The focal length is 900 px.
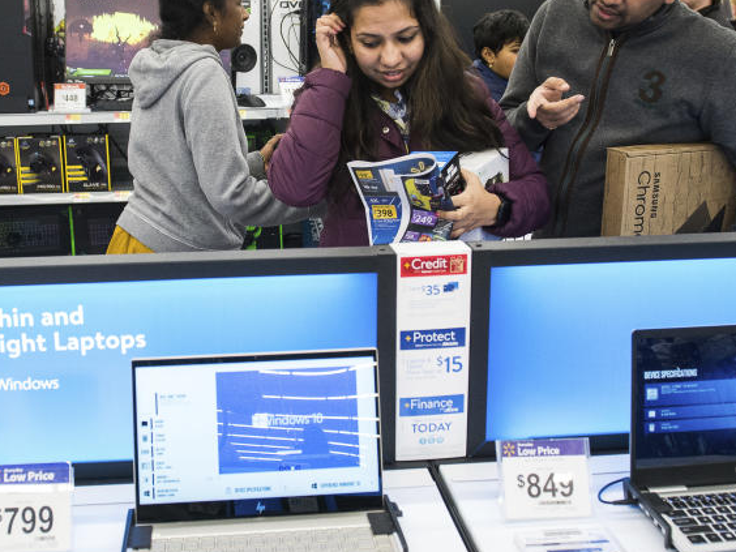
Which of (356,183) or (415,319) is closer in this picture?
(415,319)

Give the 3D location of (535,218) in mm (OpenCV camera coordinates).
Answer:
(322, -111, 1744)

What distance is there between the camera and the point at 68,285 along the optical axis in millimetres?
1304

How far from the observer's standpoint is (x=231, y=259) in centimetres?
131

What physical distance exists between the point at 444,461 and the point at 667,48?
0.93m

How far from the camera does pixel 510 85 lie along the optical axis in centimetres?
201

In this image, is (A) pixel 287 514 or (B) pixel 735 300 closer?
(A) pixel 287 514

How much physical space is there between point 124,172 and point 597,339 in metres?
3.37

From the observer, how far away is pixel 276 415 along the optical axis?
1209mm

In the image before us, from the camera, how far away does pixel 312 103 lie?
1693mm

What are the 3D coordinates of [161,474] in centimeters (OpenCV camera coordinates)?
(-28, 27, 121)

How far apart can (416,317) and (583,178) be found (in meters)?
0.66

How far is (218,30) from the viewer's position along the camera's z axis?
2.29 m

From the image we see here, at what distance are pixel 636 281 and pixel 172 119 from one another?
1.21m

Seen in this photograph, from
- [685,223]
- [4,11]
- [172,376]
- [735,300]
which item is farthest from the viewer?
[4,11]

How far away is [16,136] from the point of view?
4187 mm

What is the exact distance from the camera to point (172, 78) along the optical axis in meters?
2.12

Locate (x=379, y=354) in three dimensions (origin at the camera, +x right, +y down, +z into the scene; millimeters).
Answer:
(16, 117, 1355)

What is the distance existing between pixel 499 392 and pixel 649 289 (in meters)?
0.29

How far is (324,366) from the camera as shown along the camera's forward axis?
3.97 feet

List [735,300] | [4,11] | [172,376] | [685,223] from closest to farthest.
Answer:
[172,376] < [735,300] < [685,223] < [4,11]

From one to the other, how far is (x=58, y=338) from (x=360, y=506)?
51 cm
